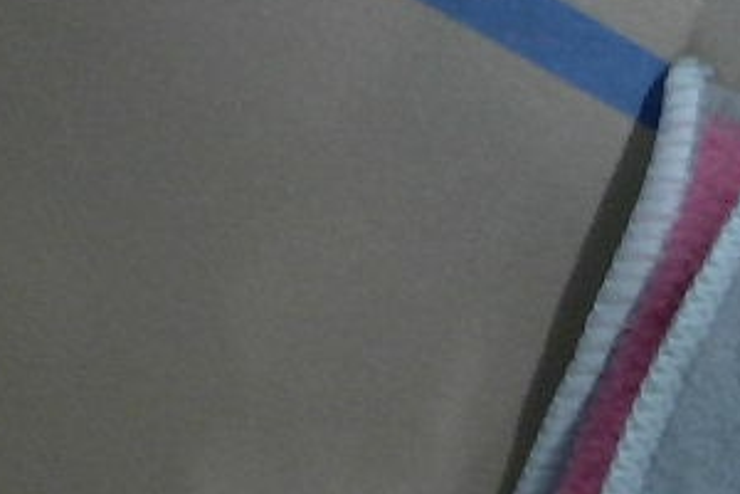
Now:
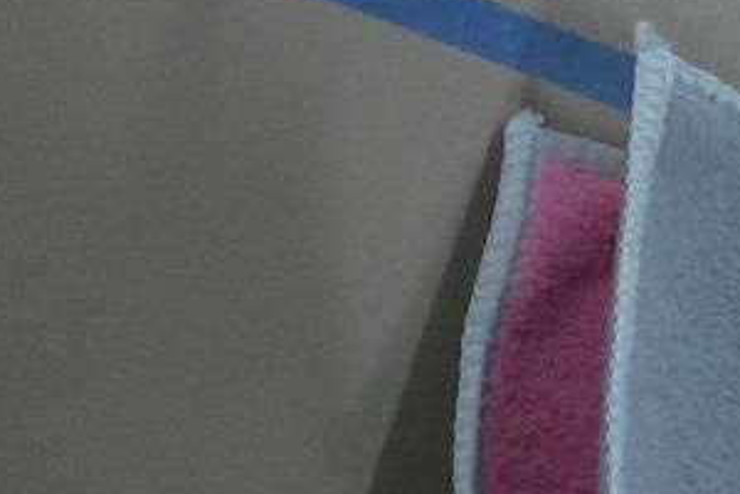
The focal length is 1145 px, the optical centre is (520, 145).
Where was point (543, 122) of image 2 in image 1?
moved
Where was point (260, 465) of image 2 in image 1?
out of view
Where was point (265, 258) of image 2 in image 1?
out of view
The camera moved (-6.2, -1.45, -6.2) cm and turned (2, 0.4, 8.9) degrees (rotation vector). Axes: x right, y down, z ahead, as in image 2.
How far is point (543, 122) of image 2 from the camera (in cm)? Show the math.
Same point in image 1: it moved, so can't triangulate
Depth: about 20.0 cm
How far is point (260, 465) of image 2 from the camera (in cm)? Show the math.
Same point in image 1: out of view, so can't triangulate
Depth: about 17.7 cm
